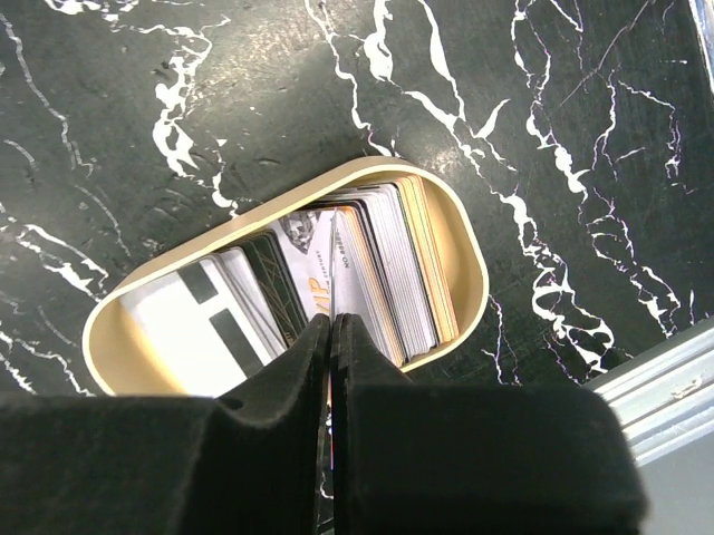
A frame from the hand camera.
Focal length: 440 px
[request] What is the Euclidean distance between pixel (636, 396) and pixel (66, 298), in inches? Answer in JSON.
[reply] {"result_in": 14.4}
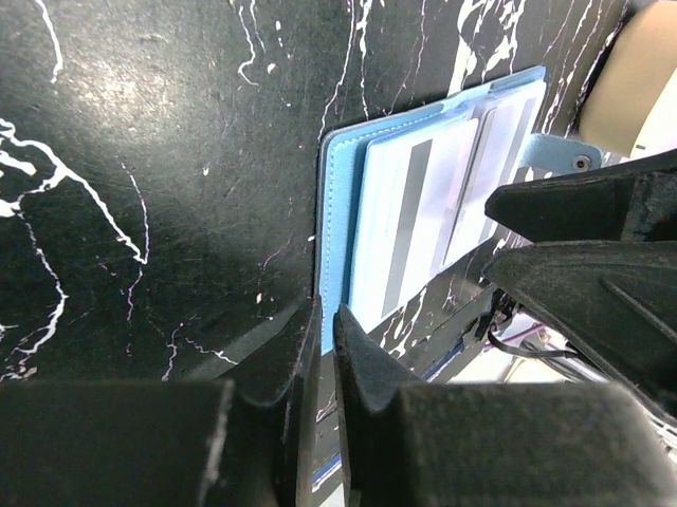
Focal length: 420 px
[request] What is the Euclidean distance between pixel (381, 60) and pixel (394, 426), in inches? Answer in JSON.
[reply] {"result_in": 4.5}
